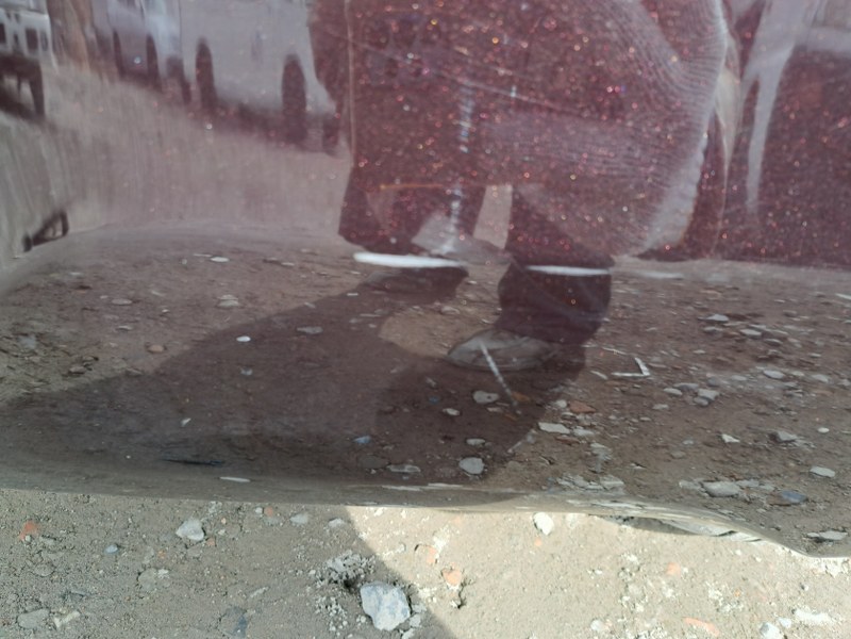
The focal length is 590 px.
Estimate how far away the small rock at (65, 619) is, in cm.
63.8
